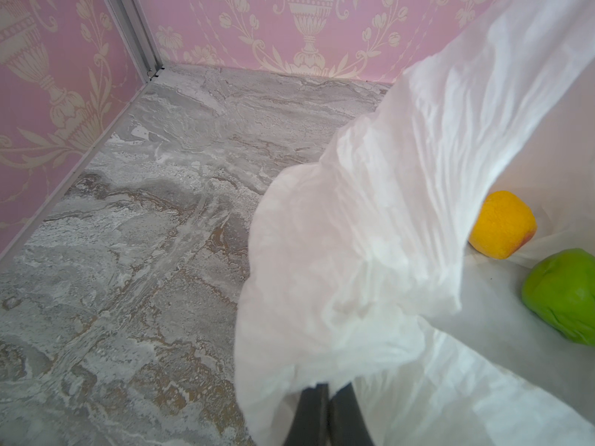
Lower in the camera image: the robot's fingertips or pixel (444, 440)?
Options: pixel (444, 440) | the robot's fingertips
pixel (444, 440)

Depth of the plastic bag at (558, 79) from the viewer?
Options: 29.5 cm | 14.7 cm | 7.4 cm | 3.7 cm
7.4 cm

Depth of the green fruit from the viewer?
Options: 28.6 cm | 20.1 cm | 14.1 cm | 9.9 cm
20.1 cm

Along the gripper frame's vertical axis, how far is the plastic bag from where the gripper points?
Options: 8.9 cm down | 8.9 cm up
8.9 cm up

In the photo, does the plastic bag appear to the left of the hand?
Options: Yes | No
No

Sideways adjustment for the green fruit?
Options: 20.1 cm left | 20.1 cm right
20.1 cm right

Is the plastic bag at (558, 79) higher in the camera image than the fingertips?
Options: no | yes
yes

